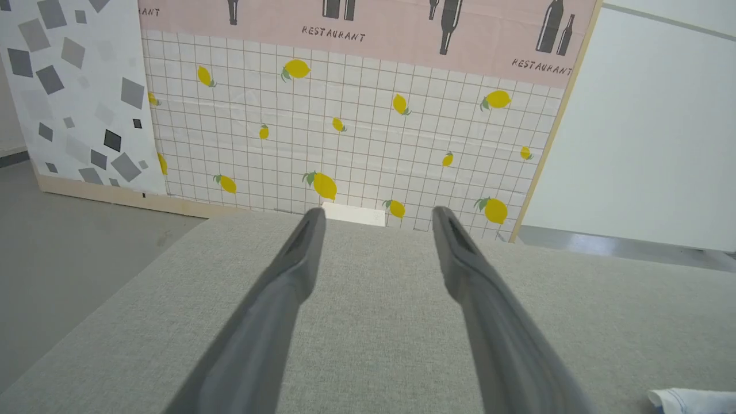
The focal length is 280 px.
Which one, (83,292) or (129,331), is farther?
(83,292)

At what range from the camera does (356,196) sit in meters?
0.96

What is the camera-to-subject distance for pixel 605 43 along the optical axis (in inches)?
34.57

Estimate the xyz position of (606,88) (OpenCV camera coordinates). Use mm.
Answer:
(823, -370, 930)

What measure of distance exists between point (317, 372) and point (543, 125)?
0.90m

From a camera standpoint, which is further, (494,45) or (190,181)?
(190,181)

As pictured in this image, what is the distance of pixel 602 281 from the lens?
0.37 meters

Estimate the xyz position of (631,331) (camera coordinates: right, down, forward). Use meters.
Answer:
(0.287, 0.146, 0.288)

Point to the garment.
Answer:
[690,399]

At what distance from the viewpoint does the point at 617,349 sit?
26.5cm

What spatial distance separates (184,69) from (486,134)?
91.8 cm

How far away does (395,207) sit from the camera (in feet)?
3.17

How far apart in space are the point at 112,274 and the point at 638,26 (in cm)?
176.3

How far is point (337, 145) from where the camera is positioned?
892 mm

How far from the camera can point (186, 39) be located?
0.79 meters

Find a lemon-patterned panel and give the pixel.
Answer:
(356,132)

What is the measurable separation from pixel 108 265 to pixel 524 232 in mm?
1457

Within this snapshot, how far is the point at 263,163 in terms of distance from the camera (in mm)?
932

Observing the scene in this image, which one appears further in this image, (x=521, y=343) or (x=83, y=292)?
(x=83, y=292)
